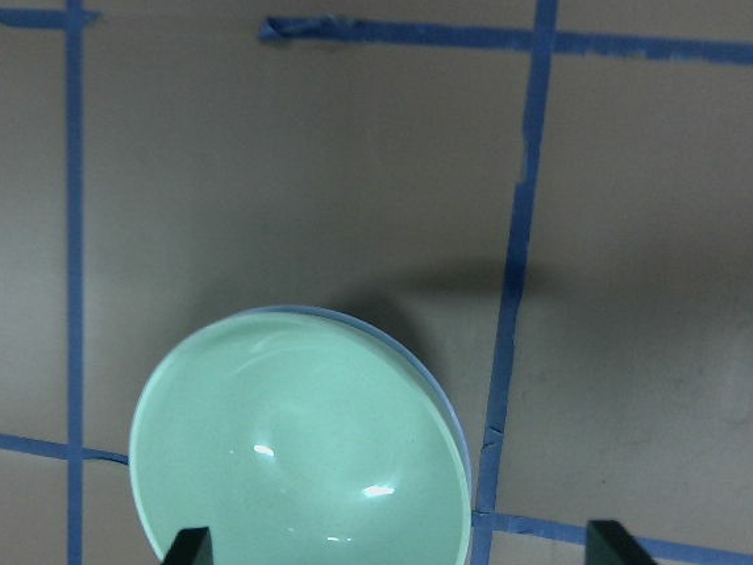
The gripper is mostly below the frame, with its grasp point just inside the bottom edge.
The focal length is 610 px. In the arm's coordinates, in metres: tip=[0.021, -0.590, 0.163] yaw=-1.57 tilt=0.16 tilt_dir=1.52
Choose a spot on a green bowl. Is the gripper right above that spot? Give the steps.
Green bowl: pixel (295, 433)
Going straight down, the gripper lands at: (422, 394)
Offset right in the picture ≈ -0.067 m
Offset up in the picture ≈ -0.021 m
Picture right, in the arm's axes = (cos(yaw), sin(yaw)) = (cos(-1.57), sin(-1.57)) = (0.001, -1.000)
Picture up, in the arm's axes = (-sin(yaw), cos(yaw)) = (1.000, 0.001)
Move = offset right × picture right + offset up × picture up = -0.067 × (0.001, -1.000) + (-0.021) × (1.000, 0.001) = (-0.021, 0.067) m
Target = tip + move = (0.021, -0.590) + (-0.021, 0.067) = (0.000, -0.523) m
Length of the move = √((-0.021)² + 0.067²) = 0.070 m
Lined up (within 0.02 m)? 0.070 ≥ 0.02, so no
